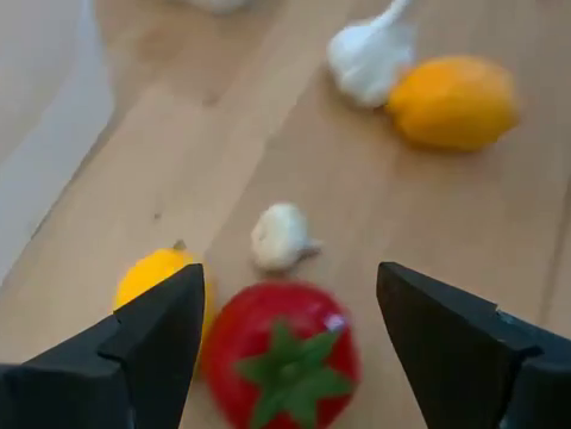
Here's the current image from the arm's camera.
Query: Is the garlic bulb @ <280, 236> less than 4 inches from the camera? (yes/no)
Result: no
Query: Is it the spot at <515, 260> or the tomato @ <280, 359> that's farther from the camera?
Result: the spot at <515, 260>
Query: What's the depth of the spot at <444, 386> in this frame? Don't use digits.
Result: three inches
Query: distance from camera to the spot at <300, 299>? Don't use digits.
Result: six inches
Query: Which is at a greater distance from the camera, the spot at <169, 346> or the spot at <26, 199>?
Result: the spot at <26, 199>
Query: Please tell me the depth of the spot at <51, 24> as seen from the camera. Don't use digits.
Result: nine inches
